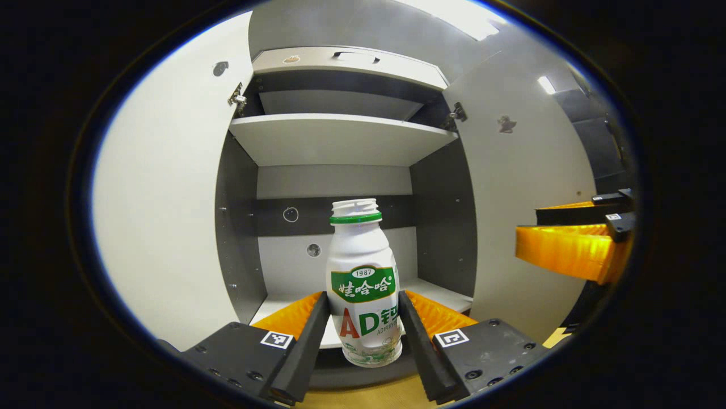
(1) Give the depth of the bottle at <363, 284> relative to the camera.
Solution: About 11.1 cm
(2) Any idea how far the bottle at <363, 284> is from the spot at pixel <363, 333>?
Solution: About 5.6 cm
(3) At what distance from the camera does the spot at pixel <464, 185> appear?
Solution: About 35.1 cm
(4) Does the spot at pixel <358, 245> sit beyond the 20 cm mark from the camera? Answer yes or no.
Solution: No
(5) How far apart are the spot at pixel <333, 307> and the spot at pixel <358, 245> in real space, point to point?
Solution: About 6.7 cm
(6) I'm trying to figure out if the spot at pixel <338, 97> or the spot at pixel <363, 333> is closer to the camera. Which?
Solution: The spot at pixel <363, 333>
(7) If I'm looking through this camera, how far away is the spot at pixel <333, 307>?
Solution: About 12.5 cm
